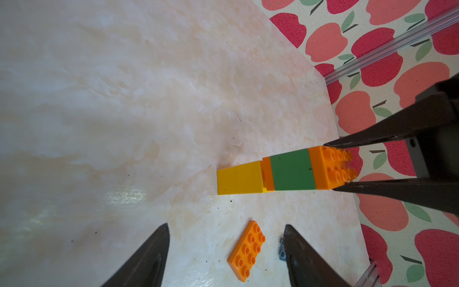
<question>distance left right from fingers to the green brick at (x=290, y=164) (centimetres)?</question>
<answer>5.8 cm to the right</answer>
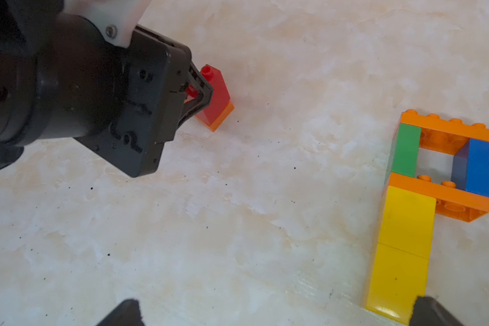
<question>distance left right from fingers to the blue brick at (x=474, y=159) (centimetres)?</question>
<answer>14.0 cm to the right</answer>
